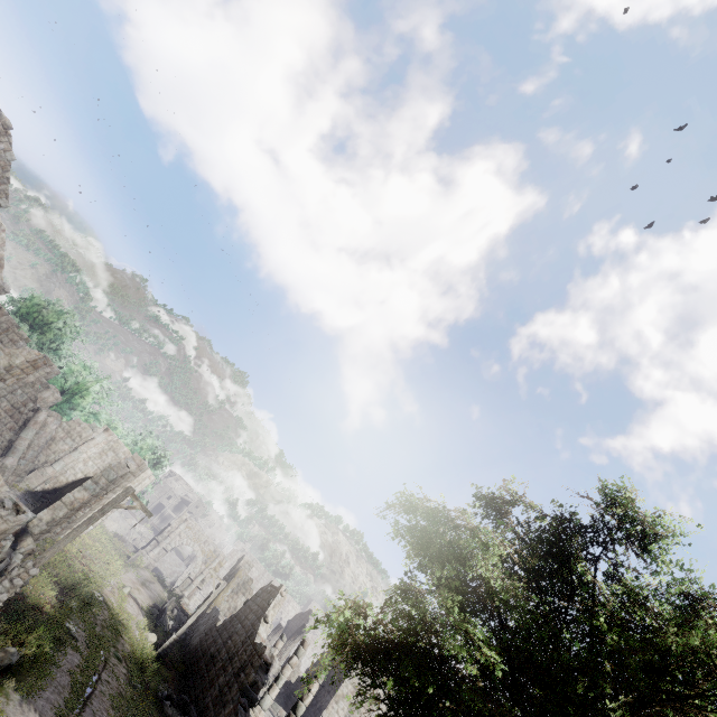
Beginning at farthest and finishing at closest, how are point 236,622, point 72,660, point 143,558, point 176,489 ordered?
point 176,489 → point 143,558 → point 236,622 → point 72,660

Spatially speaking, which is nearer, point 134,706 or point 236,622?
point 134,706

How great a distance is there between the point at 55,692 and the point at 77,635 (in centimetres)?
453

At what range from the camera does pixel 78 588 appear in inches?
728

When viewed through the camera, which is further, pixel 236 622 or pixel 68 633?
pixel 236 622

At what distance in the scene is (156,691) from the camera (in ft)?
55.2

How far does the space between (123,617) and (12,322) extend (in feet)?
69.8

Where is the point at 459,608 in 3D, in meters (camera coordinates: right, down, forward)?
(2.94, 7.25, 10.38)

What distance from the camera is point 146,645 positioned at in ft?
66.1

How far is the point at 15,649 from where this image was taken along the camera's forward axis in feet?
33.4

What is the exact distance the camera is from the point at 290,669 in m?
20.1

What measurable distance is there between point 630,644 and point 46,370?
33048 mm

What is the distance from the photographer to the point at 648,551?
9.54 m

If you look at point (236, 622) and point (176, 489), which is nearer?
point (236, 622)

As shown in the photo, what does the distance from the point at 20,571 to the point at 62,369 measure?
27.9m

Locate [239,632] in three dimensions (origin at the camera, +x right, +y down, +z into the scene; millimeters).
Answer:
(-7020, 16117, 21094)

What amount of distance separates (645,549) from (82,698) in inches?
689

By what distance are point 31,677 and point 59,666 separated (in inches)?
70.1

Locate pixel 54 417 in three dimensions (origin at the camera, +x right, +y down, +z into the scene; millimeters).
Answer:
(-20893, 4040, 24625)

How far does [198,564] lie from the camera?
133ft

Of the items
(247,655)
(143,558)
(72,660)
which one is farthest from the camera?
(143,558)

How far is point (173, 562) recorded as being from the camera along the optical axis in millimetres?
50344

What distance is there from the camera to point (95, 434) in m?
29.3
